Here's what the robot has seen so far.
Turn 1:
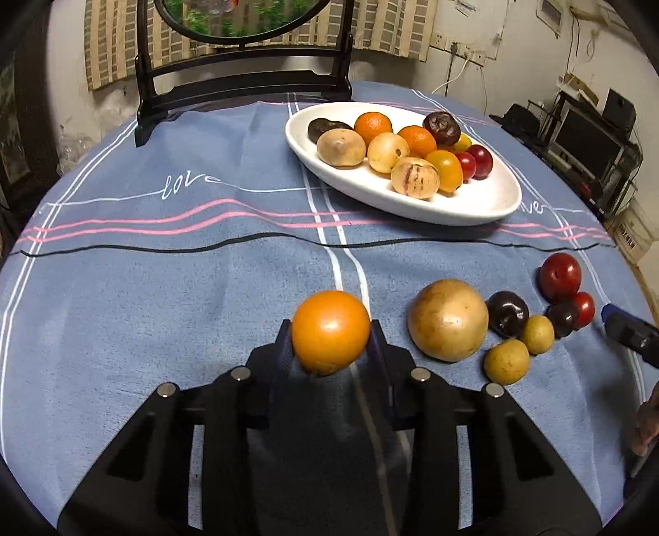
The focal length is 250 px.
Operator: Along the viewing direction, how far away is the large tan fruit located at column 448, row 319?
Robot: Around 4.3 in.
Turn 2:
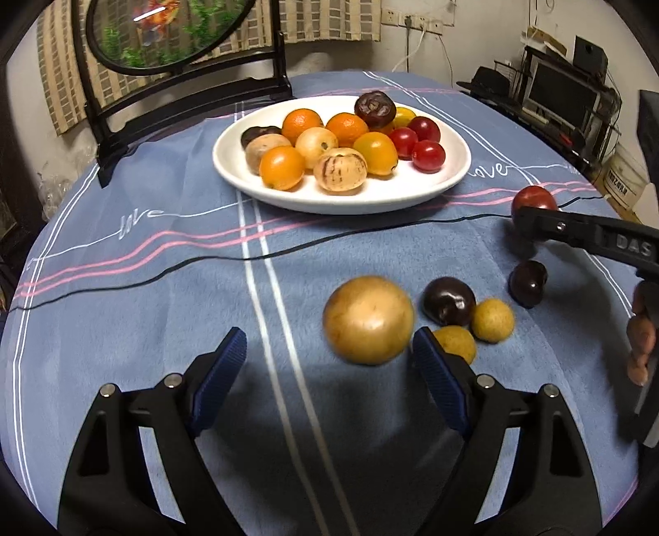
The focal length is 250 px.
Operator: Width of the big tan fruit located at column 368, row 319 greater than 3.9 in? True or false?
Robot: False.
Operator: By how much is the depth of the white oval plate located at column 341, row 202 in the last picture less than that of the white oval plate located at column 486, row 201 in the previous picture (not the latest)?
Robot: 2.7 in.
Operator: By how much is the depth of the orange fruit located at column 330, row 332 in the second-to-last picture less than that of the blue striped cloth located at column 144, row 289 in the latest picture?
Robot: 2.0 in.
